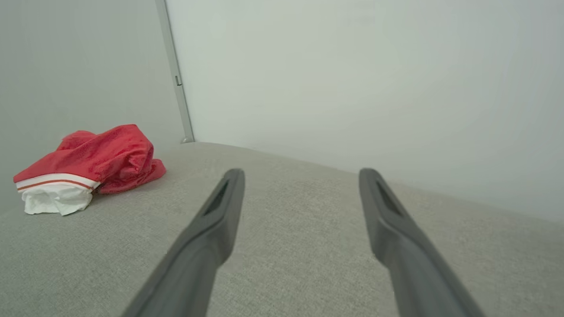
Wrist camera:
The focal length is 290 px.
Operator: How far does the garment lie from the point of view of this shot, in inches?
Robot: Looks like 16.8 in.
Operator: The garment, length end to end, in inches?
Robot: I'd say 8.5 in.
